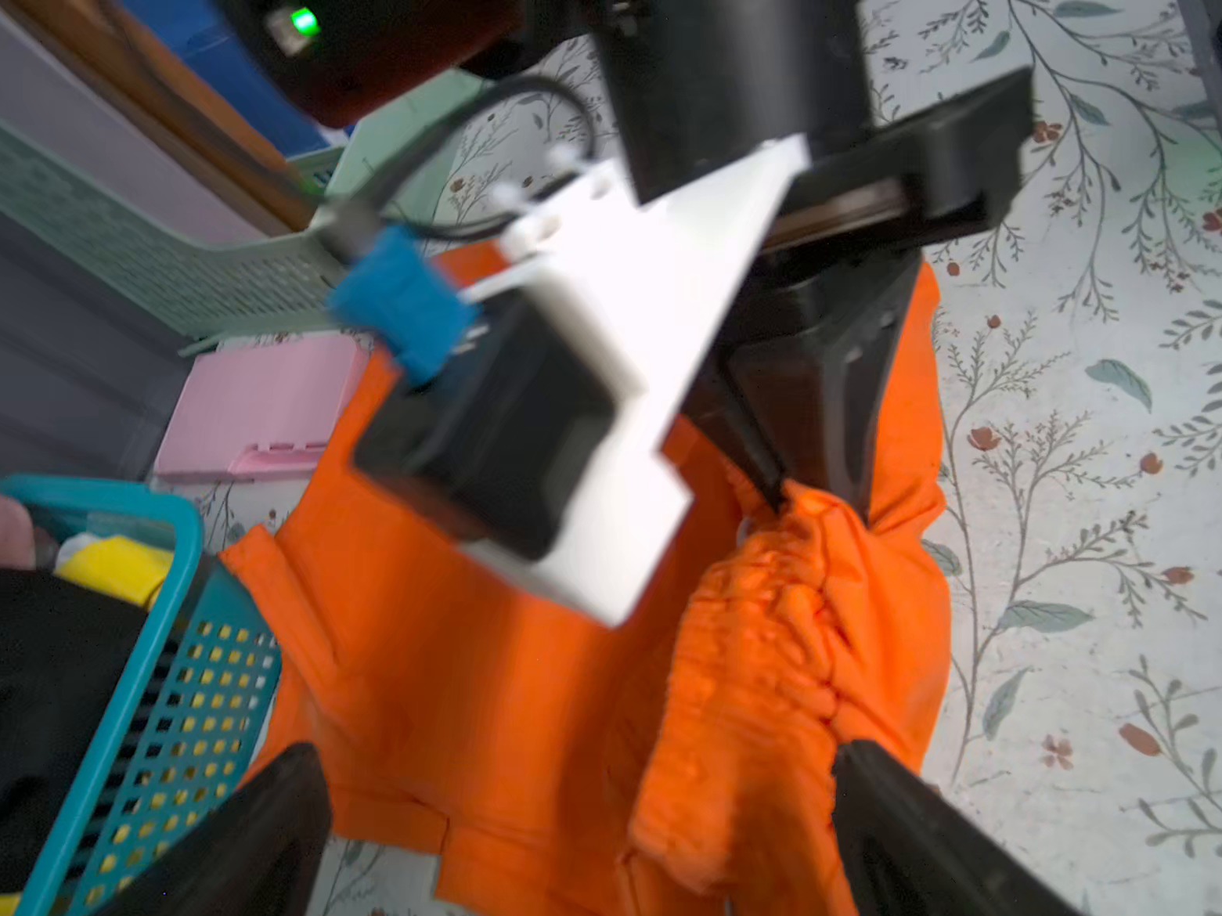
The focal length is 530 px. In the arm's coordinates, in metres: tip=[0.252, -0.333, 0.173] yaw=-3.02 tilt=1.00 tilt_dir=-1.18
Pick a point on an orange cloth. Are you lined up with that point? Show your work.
Orange cloth: at (477, 709)
Going straight down, the gripper lands at: (638, 763)
Gap right in the picture ≈ -0.106 m
Gap up in the picture ≈ 0.021 m
Picture right, in the arm's axes = (cos(yaw), sin(yaw)) = (cos(-3.02), sin(-3.02)) = (-0.993, -0.121)
Picture up, in the arm's axes = (-sin(yaw), cos(yaw)) = (0.121, -0.993)
Move = gap right × picture right + gap up × picture up = -0.106 × (-0.993, -0.121) + 0.021 × (0.121, -0.993) = (0.108, -0.008) m
Goal = tip + move = (0.252, -0.333) + (0.108, -0.008) = (0.360, -0.341) m
Distance to move = √(0.108² + (-0.008)²) = 0.108 m
Lined up (within 0.02 m)? 0.108 ≥ 0.02, so no
